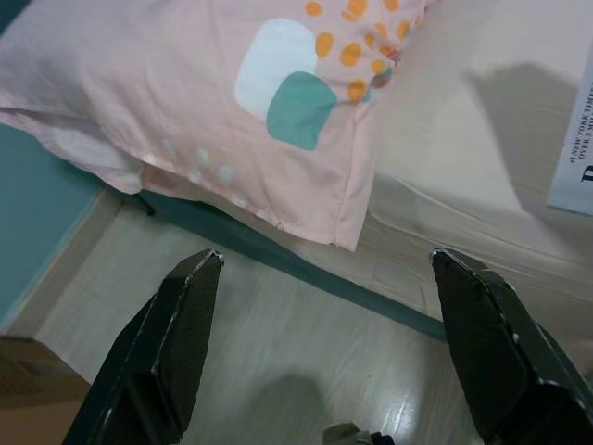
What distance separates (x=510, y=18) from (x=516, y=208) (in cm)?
20.9

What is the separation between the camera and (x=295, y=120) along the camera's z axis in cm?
26.0

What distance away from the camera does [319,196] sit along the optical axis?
0.892 ft

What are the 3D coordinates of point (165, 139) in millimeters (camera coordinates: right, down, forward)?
(-101, -59, 283)

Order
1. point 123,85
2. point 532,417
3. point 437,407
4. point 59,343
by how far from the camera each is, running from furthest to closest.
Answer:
point 59,343 → point 437,407 → point 123,85 → point 532,417

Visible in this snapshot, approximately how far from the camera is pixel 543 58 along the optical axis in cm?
33.9

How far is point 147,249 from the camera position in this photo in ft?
2.59

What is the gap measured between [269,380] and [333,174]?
500 millimetres

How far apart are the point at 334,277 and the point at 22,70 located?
45.2 centimetres

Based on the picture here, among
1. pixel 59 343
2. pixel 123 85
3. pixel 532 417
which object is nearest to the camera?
pixel 532 417

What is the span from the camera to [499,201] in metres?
0.29

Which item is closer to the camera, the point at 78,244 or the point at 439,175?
the point at 439,175

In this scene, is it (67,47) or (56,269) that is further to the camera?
(56,269)

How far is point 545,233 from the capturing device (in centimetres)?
28.3

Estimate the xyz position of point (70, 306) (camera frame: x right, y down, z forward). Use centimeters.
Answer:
(-45.9, 17.7, 74.7)

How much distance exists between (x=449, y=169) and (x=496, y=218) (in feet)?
0.17

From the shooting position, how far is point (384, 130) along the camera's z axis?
32.9 centimetres

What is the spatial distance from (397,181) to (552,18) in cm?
23.1

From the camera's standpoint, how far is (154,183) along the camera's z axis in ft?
1.18

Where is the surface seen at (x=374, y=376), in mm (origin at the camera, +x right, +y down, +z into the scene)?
(128, 270, 636)

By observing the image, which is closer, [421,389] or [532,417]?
[532,417]

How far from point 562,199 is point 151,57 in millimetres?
314

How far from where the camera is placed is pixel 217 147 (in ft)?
0.88
